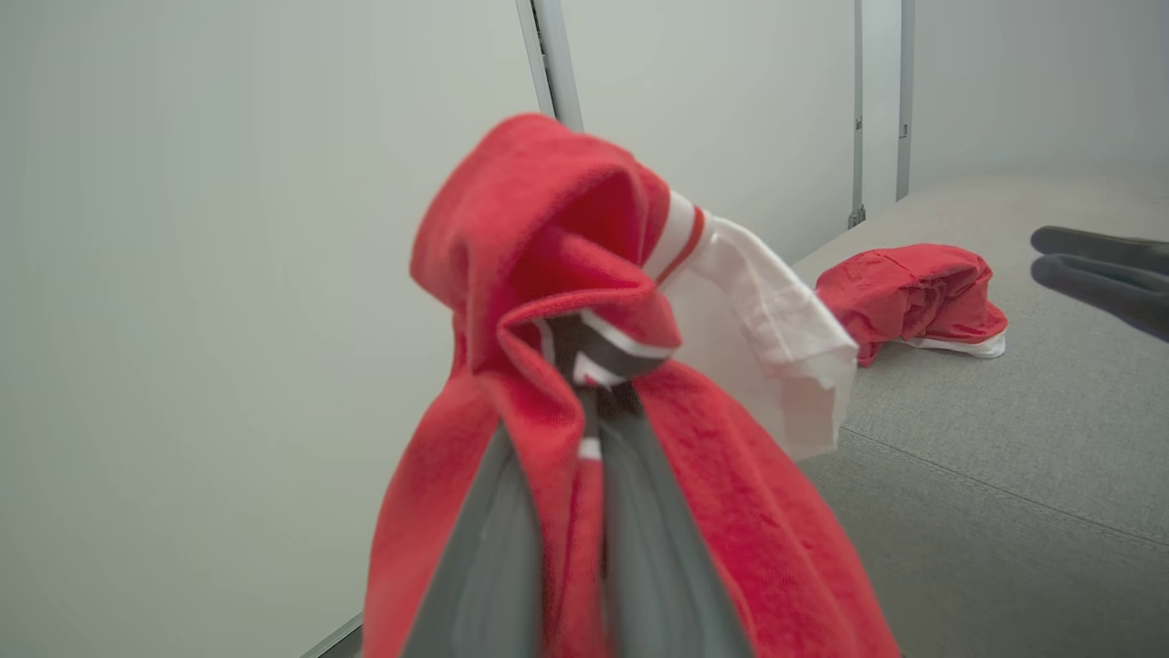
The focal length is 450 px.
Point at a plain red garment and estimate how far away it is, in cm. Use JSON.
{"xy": [907, 291], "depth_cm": 40.0}
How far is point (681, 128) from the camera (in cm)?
88.7
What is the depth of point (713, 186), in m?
0.984
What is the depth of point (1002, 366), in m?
0.397
